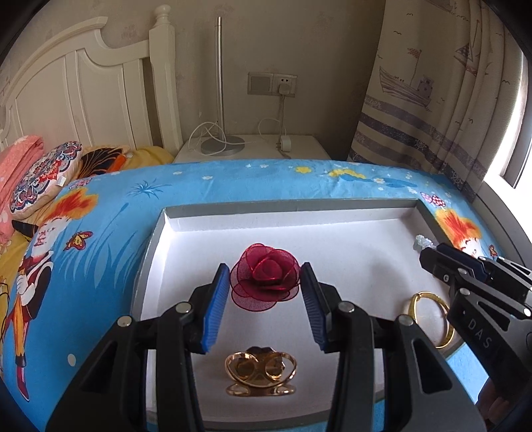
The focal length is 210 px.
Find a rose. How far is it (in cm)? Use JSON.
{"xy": [265, 276], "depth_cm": 10.8}
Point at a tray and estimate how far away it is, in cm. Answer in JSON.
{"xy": [355, 243], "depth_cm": 19.1}
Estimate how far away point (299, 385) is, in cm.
10.0
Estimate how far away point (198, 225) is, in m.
0.188
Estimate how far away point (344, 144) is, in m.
0.812
